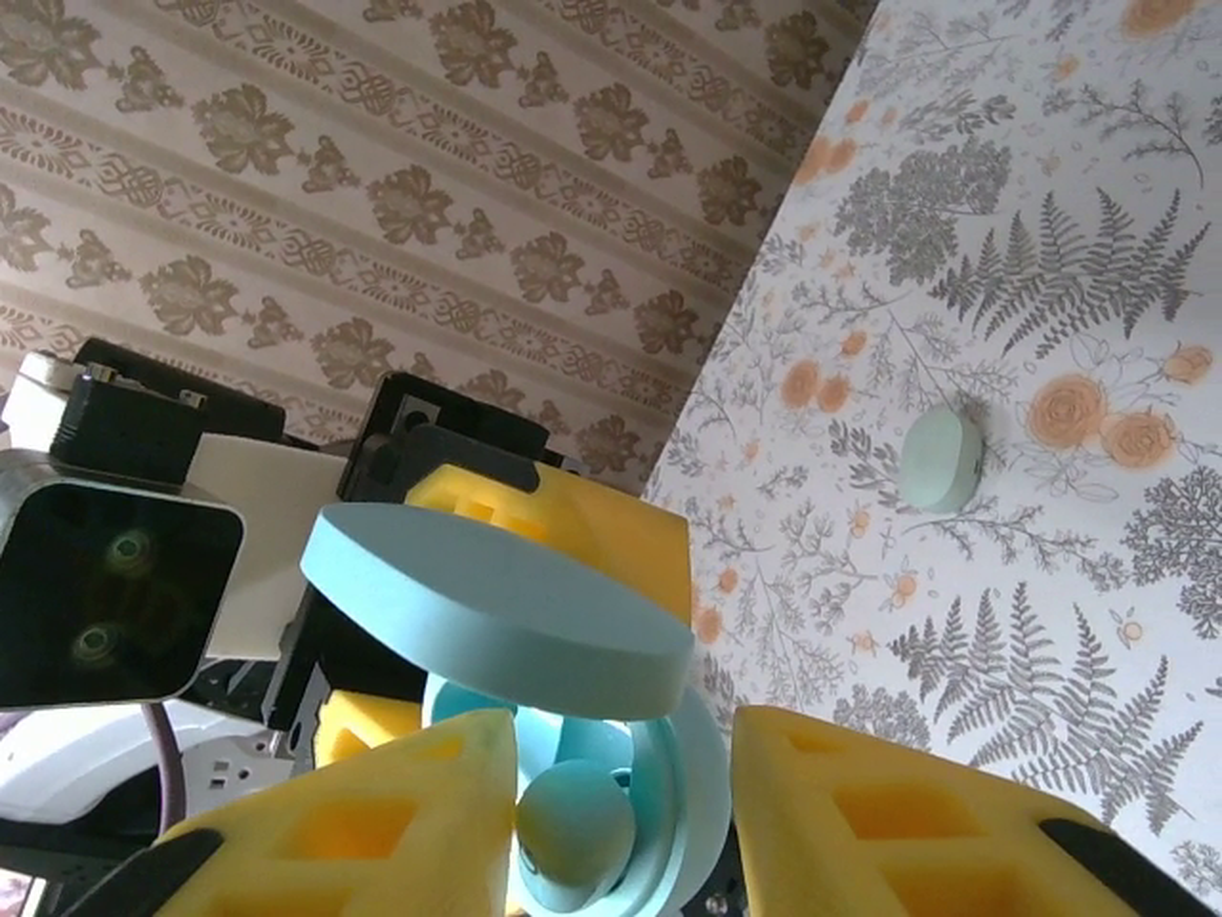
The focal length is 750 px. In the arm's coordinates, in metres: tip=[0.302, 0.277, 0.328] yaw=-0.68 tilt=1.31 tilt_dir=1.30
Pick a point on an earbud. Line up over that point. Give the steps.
Earbud: at (575, 828)
Going straight down, the gripper lands at: (656, 747)
Offset right in the image ~ -0.006 m
Offset up in the image ~ -0.009 m
Image right, in the arm's axes = (cos(yaw), sin(yaw)) = (cos(-0.68), sin(-0.68)) = (0.778, -0.629)
Image up, in the arm's axes = (-sin(yaw), cos(yaw)) = (0.629, 0.778)
Move = offset right * image right + offset up * image up = -0.006 * (0.778, -0.629) + (-0.009) * (0.629, 0.778) = (-0.010, -0.003) m
Goal = tip + move = (0.302, 0.277) + (-0.010, -0.003) = (0.292, 0.274) m
Length of the move = sqrt((-0.010)**2 + (-0.003)**2) = 0.010 m
Lined up already (within 0.02 m)? 0.010 < 0.02, so yes
